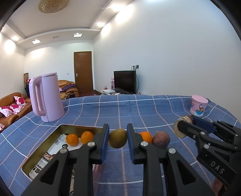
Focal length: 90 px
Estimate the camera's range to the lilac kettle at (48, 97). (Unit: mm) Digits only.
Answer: 310
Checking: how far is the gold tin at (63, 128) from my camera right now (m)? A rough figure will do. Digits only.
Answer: 0.24
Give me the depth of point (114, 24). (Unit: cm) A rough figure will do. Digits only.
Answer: 191
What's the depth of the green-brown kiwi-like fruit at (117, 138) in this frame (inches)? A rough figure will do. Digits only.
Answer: 4
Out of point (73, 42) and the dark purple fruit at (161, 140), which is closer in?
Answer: dark purple fruit at (161, 140)
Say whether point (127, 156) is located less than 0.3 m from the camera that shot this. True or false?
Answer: true
